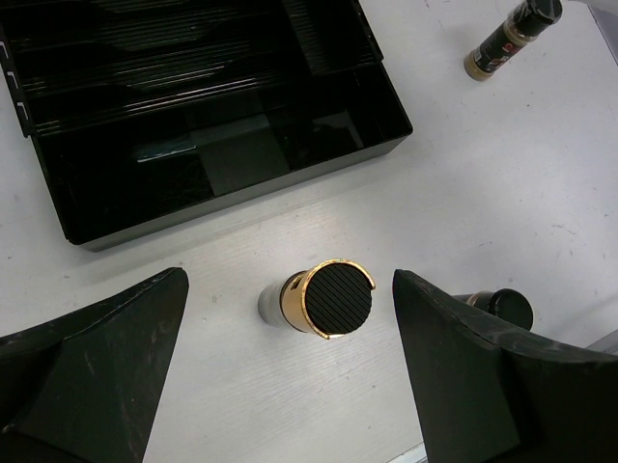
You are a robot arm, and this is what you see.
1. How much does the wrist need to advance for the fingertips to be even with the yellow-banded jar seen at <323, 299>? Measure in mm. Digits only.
18
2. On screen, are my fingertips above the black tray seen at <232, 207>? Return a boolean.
False
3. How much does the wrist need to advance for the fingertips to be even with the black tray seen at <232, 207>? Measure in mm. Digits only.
172
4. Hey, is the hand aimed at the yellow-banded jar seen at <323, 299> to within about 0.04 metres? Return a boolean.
False
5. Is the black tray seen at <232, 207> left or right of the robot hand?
left
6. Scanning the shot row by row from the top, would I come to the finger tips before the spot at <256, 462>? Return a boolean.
True
